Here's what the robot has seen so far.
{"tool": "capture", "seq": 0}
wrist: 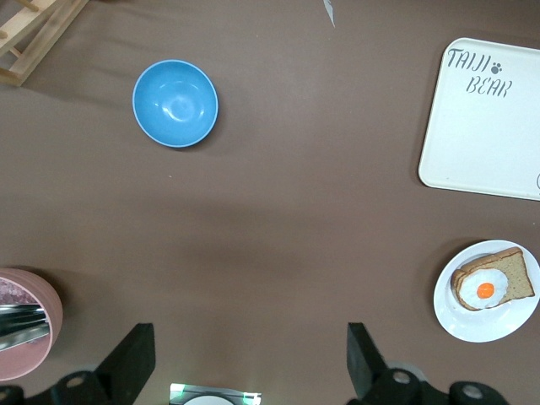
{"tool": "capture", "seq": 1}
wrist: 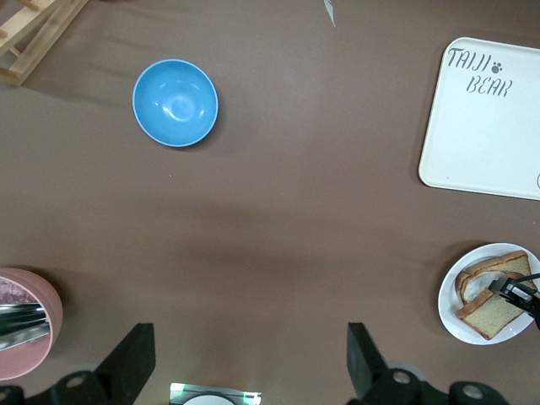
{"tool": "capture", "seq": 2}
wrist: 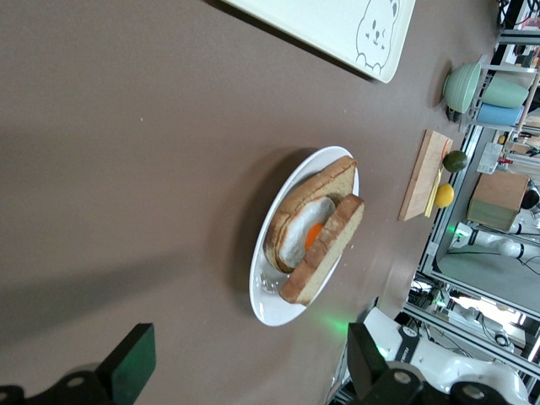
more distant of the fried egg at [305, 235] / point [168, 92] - the fried egg at [305, 235]
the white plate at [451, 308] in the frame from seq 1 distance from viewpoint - 661 millimetres
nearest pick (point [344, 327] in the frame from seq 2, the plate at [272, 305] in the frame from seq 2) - the plate at [272, 305] in the frame from seq 2
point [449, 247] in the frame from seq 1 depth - 654 millimetres
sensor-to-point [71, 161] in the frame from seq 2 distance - 179 millimetres
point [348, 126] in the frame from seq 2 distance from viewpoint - 440 millimetres
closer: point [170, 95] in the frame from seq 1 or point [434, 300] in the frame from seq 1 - point [170, 95] in the frame from seq 1
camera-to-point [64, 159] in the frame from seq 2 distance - 176 millimetres
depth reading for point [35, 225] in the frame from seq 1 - 599 millimetres
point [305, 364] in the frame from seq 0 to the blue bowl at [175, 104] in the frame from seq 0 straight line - 580 millimetres
